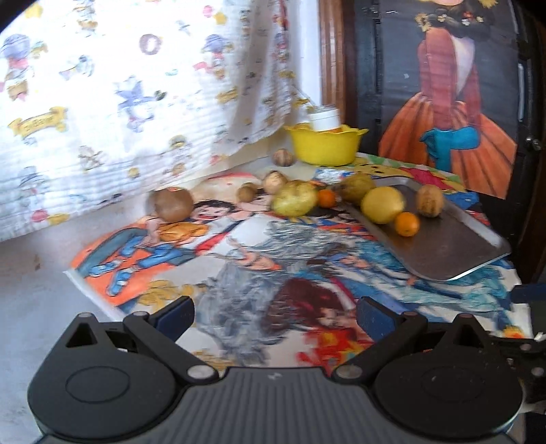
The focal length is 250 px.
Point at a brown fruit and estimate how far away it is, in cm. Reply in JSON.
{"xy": [173, 207], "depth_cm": 34.2}
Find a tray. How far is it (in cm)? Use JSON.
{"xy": [452, 244], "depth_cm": 28.8}
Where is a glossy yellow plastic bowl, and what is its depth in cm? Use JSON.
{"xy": [325, 148], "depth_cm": 57.9}
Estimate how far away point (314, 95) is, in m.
0.71
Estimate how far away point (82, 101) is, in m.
0.19
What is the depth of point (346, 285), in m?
0.22
